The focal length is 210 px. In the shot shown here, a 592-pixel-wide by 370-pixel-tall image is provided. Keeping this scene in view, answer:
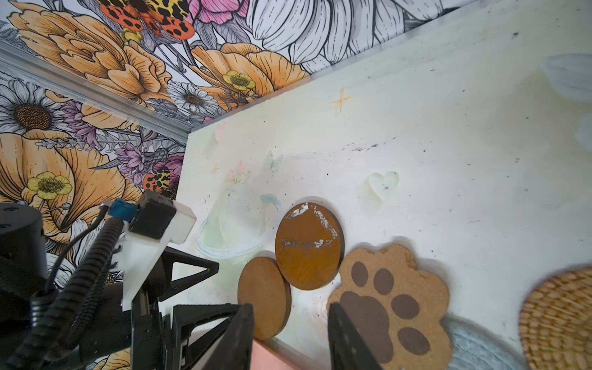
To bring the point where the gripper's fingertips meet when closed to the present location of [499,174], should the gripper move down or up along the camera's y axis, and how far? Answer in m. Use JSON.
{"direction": "up", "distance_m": 0.067}

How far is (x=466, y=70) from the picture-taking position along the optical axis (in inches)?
8.31

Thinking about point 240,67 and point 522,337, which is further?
point 240,67

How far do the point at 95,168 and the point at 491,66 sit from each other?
30.02 inches

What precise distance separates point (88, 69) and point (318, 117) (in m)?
0.52

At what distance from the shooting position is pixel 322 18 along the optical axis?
11.15 inches

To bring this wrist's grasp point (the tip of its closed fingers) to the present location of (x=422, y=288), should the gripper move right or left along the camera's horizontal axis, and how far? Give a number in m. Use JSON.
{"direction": "right", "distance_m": 0.122}

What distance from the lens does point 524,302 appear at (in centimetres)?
15.8

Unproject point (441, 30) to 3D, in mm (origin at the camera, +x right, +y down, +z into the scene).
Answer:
(170, -171, 234)

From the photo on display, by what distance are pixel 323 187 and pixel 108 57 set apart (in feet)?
1.60

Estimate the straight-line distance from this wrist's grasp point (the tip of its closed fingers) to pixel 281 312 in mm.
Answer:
218

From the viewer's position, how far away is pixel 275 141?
377 millimetres

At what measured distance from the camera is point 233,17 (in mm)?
298

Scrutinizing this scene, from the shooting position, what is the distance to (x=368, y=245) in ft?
0.79

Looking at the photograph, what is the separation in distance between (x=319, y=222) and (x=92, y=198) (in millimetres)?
588

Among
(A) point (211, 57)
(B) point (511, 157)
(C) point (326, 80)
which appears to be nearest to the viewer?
(B) point (511, 157)

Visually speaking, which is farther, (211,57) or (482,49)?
(211,57)

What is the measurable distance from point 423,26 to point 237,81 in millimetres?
329

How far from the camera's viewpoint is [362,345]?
0.07 metres

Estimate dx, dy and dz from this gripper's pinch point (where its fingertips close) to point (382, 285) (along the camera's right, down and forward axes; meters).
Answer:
(0.095, 0.038, 0.120)

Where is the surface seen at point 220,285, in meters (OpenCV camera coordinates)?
(-0.134, 0.164, 0.397)

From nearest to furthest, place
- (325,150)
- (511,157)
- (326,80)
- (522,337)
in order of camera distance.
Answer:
1. (522,337)
2. (511,157)
3. (325,150)
4. (326,80)

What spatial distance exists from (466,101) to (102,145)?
2.432 ft

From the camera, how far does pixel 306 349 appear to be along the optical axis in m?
0.26

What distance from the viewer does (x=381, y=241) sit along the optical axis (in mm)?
232

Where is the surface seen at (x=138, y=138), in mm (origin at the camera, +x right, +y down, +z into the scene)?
(-437, -147, 597)

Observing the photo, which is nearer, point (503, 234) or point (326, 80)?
point (503, 234)
